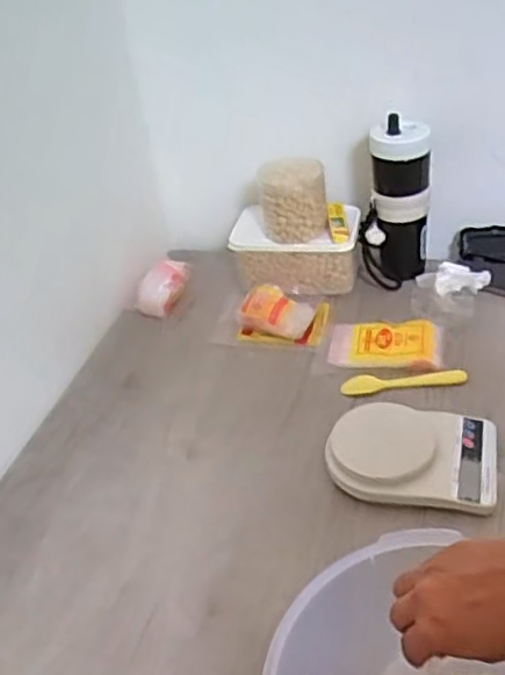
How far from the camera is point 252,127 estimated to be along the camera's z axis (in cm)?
111.6

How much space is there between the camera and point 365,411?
86.2 centimetres

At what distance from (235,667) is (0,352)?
829 mm

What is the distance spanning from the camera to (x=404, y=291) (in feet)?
3.59

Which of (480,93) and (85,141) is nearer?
(480,93)

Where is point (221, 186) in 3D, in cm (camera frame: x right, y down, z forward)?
(-5.0, -24.6, 122.2)

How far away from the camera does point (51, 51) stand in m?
1.04

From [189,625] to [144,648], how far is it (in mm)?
44

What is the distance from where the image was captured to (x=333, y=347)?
3.353 ft

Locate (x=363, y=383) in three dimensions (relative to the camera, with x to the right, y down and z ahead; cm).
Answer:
(14.0, 5.8, 94.6)

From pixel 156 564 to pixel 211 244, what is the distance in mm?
660

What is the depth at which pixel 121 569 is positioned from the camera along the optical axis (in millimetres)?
767

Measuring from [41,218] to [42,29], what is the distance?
333 millimetres

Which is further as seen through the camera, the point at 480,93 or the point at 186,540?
the point at 480,93

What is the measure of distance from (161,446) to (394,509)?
0.28 metres

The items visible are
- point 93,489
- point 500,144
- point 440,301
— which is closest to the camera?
point 93,489

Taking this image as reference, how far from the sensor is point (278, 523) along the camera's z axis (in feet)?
2.64

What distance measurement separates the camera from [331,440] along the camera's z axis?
32.73 inches

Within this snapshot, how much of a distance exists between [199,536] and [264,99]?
608 millimetres

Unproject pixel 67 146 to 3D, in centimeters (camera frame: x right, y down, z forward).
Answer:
(-28.3, -29.4, 117.1)

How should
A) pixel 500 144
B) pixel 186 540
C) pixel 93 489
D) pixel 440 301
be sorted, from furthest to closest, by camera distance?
pixel 500 144, pixel 440 301, pixel 93 489, pixel 186 540

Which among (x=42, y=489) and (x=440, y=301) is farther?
(x=440, y=301)

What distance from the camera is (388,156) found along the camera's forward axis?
3.375 feet
